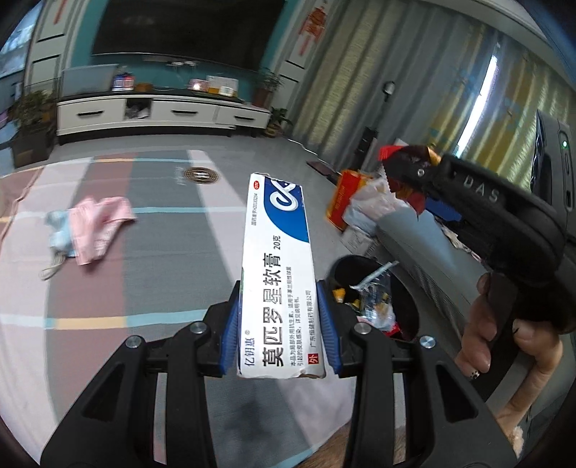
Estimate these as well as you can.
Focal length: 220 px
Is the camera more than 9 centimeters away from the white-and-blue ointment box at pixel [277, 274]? Yes
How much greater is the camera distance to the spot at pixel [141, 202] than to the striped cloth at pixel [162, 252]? ~5.6 centimeters
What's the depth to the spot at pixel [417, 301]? ~72.4 centimeters
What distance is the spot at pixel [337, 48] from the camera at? ~187.3 centimeters
